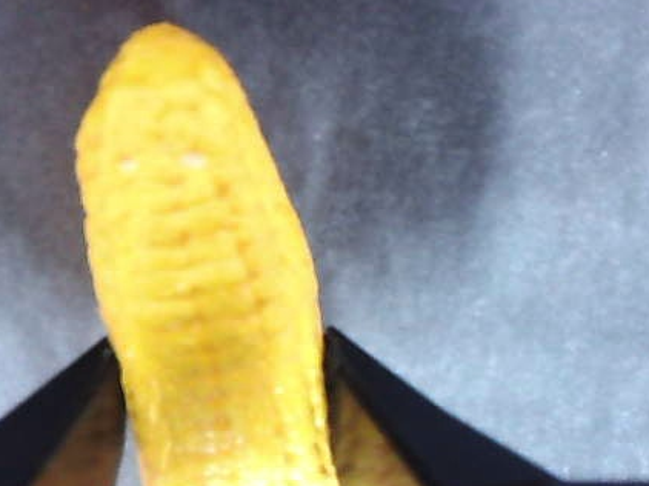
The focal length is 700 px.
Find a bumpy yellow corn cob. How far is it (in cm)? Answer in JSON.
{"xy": [202, 263], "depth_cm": 10.8}
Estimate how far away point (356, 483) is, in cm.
10.7
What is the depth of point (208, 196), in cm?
10.7
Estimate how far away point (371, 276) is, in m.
0.15
